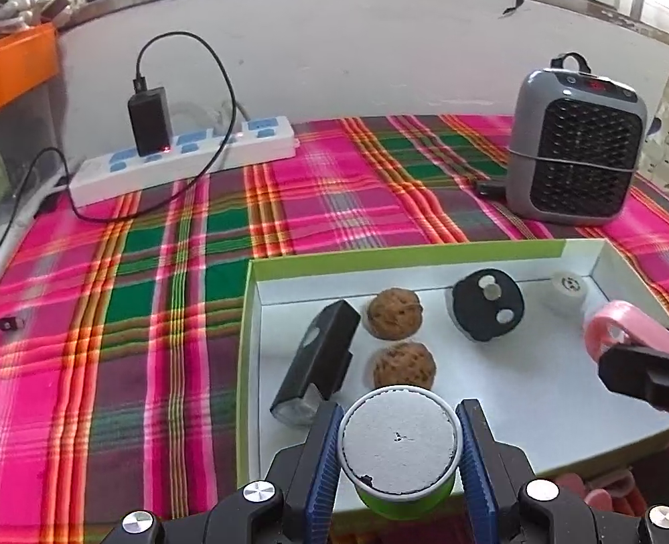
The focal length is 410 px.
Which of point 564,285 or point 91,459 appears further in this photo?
point 564,285

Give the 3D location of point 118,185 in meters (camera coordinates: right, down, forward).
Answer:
(-0.230, -0.094, 0.387)

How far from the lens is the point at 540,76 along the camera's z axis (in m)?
0.259

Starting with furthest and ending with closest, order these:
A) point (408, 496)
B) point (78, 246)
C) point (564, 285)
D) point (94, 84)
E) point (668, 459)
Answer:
point (94, 84) → point (78, 246) → point (564, 285) → point (668, 459) → point (408, 496)

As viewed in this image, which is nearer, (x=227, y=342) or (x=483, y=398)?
(x=483, y=398)

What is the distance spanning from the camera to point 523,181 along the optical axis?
11.77 inches

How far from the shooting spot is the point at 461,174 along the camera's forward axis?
392 millimetres

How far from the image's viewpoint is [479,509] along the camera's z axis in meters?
0.074

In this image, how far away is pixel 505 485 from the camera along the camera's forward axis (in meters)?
0.072

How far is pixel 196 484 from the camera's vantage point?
0.166 m

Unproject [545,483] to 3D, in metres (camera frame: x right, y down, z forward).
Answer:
(0.043, 0.044, 0.069)

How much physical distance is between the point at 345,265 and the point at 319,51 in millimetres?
404

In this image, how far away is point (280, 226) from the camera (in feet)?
1.060

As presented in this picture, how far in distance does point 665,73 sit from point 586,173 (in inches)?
22.84

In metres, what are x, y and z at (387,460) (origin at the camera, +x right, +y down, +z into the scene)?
(0.012, 0.048, 0.097)

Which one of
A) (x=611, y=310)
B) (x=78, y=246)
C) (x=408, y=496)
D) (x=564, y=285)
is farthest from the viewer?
(x=78, y=246)

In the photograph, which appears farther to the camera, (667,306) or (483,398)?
(667,306)

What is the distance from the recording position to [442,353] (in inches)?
8.58

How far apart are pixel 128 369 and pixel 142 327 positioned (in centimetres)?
3.3

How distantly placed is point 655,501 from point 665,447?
3.2 cm

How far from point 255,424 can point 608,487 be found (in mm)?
172

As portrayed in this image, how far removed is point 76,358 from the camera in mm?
226

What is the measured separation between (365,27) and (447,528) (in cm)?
56.7
